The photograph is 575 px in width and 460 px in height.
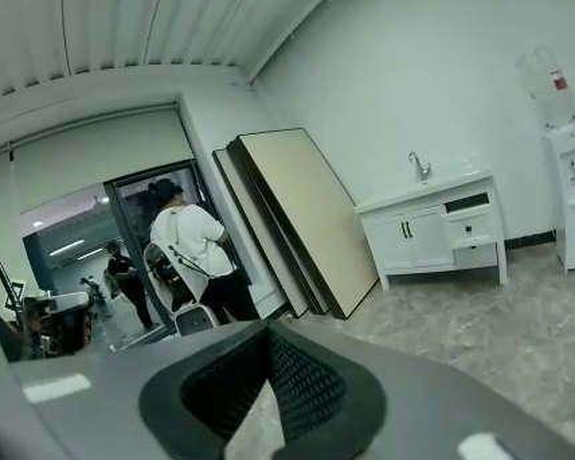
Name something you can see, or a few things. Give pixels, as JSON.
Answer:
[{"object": "drawer", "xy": [472, 226]}]

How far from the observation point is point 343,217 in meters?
2.00

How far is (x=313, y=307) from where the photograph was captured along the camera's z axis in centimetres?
187.8

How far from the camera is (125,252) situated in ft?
5.05

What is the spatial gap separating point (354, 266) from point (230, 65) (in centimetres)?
279.8

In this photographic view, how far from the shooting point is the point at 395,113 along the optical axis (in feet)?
5.07

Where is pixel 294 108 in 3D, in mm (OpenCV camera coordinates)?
(103, -1450, 2201)

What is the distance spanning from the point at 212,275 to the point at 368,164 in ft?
5.74

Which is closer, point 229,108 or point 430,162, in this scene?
point 430,162

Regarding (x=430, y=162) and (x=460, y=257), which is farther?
(x=430, y=162)

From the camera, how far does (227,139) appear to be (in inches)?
79.89

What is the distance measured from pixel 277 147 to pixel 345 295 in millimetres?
1496

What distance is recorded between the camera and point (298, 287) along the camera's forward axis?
1.99 metres

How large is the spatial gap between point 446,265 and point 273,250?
146.0cm

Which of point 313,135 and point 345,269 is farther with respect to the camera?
point 313,135

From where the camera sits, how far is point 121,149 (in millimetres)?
1527

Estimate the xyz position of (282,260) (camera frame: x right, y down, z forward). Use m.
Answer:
(-0.045, 0.295, 1.964)

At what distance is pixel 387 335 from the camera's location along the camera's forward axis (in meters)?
1.24
